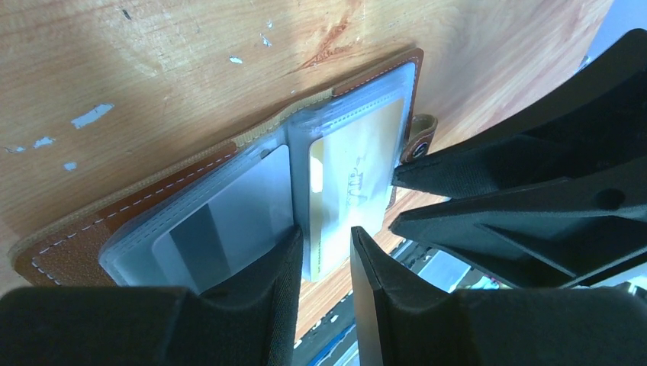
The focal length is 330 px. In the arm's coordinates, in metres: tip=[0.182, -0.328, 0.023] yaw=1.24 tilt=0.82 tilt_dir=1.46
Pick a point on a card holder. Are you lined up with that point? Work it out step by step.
Card holder: at (129, 229)
Going straight down, the gripper lands at: (327, 227)
Error right in the image ≈ -0.067 m
Error up in the image ≈ 0.050 m
Image right, in the arm's axes = (cos(yaw), sin(yaw)) = (cos(1.24), sin(1.24)) = (0.325, 0.946)
Image up, in the arm's axes = (-sin(yaw), cos(yaw)) = (-0.946, 0.325)
Move = error right · image right + error up · image up = -0.067 · (0.325, 0.946) + 0.050 · (-0.946, 0.325) = (-0.069, -0.047) m
Target = tip + move = (0.182, -0.328) + (-0.069, -0.047) = (0.113, -0.375) m
Distance to move = √((-0.069)² + (-0.047)²) = 0.083 m
Lined up (within 0.02 m)? 0.083 ≥ 0.02, so no
